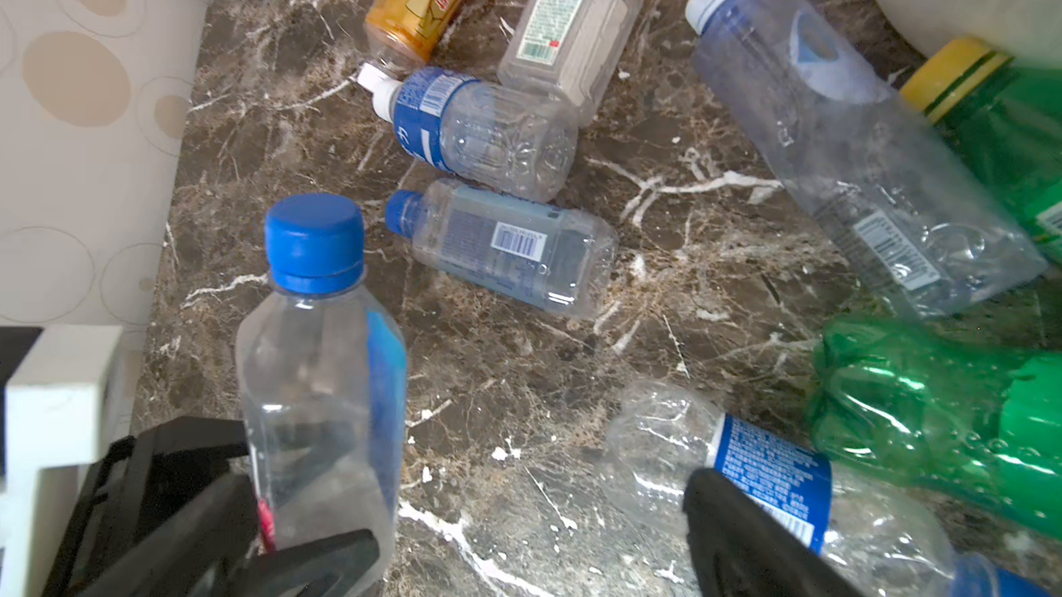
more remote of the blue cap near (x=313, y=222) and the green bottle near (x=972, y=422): the green bottle
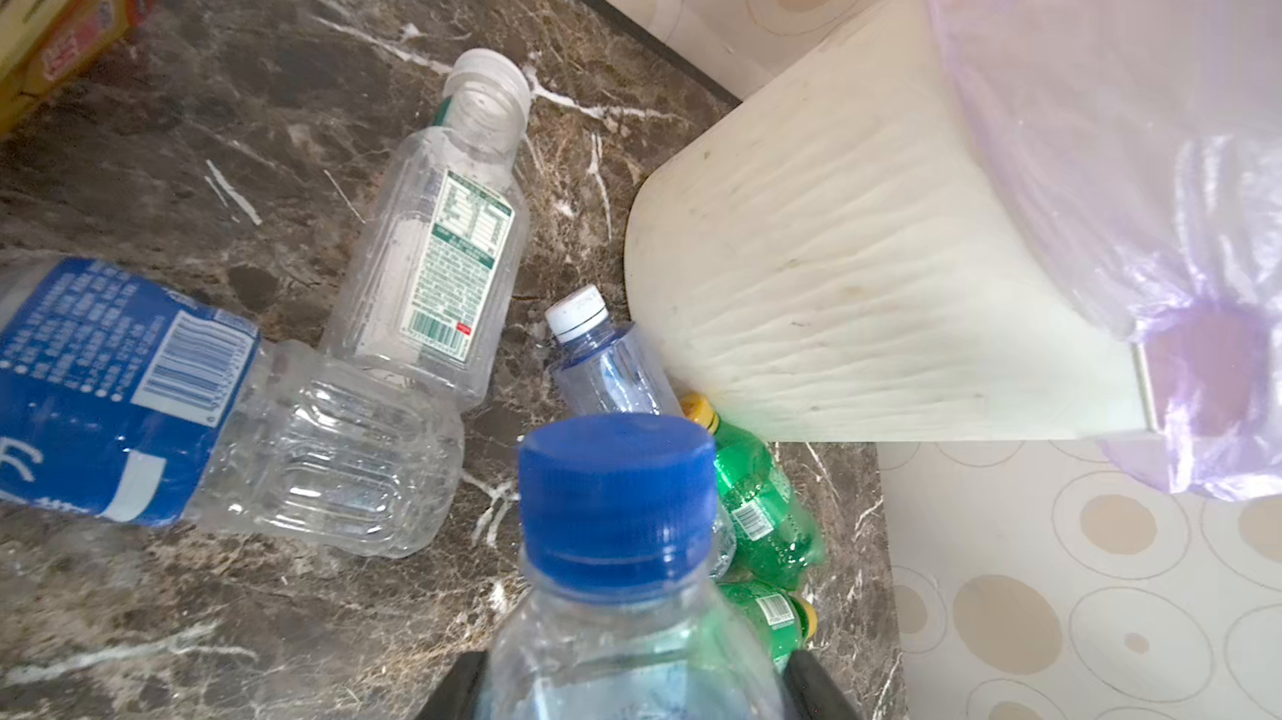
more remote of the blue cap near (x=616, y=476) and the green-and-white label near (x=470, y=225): the green-and-white label
